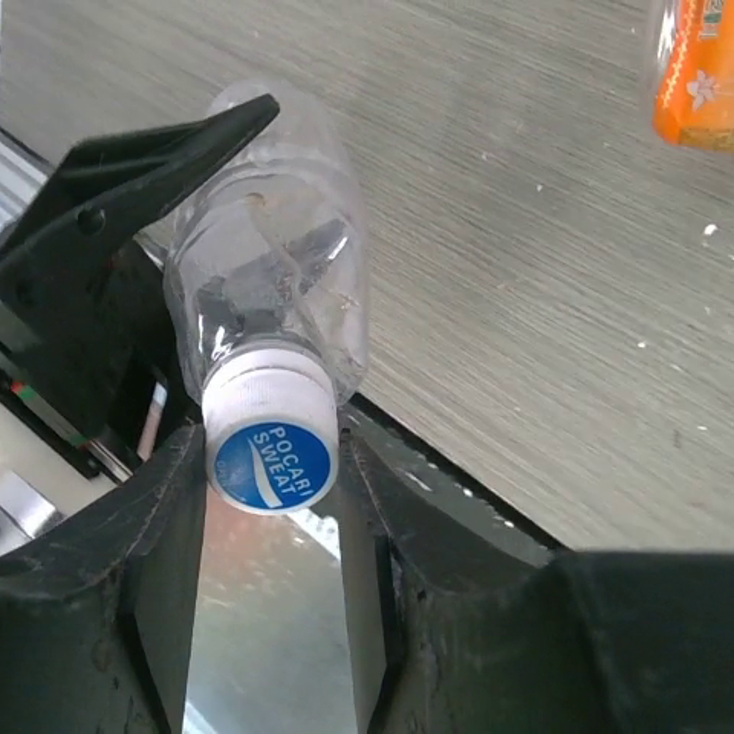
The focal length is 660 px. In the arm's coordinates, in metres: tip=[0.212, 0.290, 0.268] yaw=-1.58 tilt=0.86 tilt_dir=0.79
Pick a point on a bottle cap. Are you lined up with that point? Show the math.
Bottle cap: pixel (269, 390)
Spot straight below the gripper: (271, 443)
Gap right in the picture ~ 0.002 m
Gap up in the picture ~ 0.014 m
Picture right, in the arm's axes = (cos(yaw), sin(yaw)) = (cos(-1.58), sin(-1.58)) = (-0.009, -1.000)
Picture up, in the arm's axes = (-sin(yaw), cos(yaw)) = (1.000, -0.009)
Move = gap right * picture right + gap up * picture up = 0.002 * (-0.009, -1.000) + 0.014 * (1.000, -0.009) = (0.014, -0.002) m
Goal = tip + move = (0.212, 0.290) + (0.014, -0.002) = (0.226, 0.288) m
Length of the move = sqrt(0.014**2 + (-0.002)**2) = 0.014 m
Lined up (within 0.02 m)? 0.014 < 0.02, so yes
